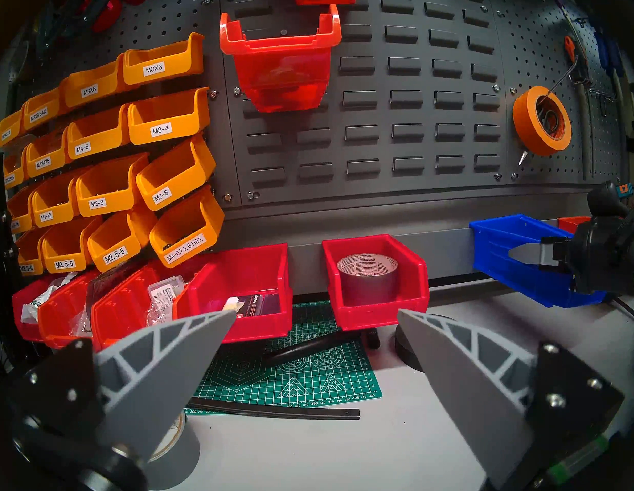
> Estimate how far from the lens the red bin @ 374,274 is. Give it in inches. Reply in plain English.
Estimated at 11.9 inches.
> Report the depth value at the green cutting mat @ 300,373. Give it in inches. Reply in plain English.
About 13.0 inches from the camera.
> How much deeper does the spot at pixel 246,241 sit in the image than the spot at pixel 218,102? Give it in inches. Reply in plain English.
By about 2.9 inches.
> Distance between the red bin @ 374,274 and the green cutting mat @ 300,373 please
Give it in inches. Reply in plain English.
Approximately 6.7 inches.
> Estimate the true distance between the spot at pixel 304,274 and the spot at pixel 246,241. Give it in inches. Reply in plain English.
I get 4.5 inches.
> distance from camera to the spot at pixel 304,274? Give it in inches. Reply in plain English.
The depth is 15.3 inches.
